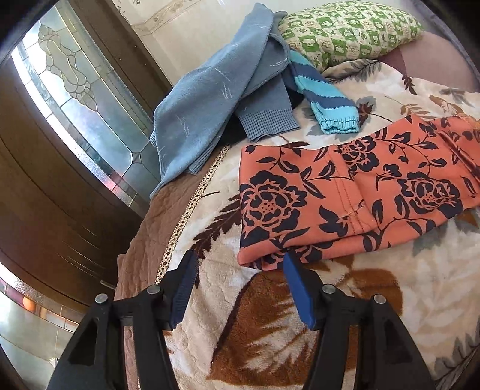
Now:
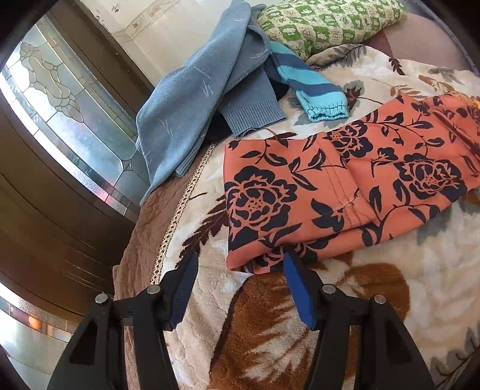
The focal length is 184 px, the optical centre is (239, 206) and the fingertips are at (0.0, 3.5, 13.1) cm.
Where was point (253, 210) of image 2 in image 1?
[266, 212]
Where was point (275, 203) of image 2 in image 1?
[286, 207]
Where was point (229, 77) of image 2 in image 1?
[248, 82]
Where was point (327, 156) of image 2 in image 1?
[336, 167]
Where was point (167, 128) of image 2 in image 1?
[184, 126]
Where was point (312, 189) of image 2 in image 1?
[320, 196]
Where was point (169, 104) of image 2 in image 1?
[188, 102]
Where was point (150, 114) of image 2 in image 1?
[168, 110]
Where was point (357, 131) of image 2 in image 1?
[366, 147]
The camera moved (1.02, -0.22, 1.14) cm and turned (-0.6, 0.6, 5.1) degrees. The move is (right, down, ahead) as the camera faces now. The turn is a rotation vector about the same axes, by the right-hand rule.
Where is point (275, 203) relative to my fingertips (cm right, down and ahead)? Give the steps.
In image 1: (286, 207)
Lens distortion: small
Corrected for the turn = (286, 207) rotated by (0.6, -0.6, -5.1) degrees = (284, 201)
Parallax in x = 284 − 275 = 9 px, too small to triangulate
Depth by eye ≈ 13.6 cm
Right of the camera = (x − centre x) × depth / focal length = (275 − 239) × 13.6 / 184 = 2.7 cm
Down from the camera = (y − centre y) × depth / focal length = (203 − 206) × 13.6 / 184 = -0.2 cm
Offset = (right, down, depth) − fingertips = (2.7, -0.2, 13.6) − (0.0, 3.5, 13.1) = (2.7, -3.7, 0.5) cm
If I closed now, would that point be between the fingertips? no
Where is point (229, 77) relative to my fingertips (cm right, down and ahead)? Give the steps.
In image 1: (248, 82)
Lens distortion: too large to triangulate
Depth by eye ≈ 23.2 cm
Right of the camera ≈ -1.6 cm
Down from the camera ≈ -19.9 cm
Offset = (right, down, depth) − fingertips = (-1.6, -19.9, 23.2) − (0.0, 3.5, 13.1) = (-1.6, -23.4, 10.1) cm
If I closed now, would that point be between the fingertips? no
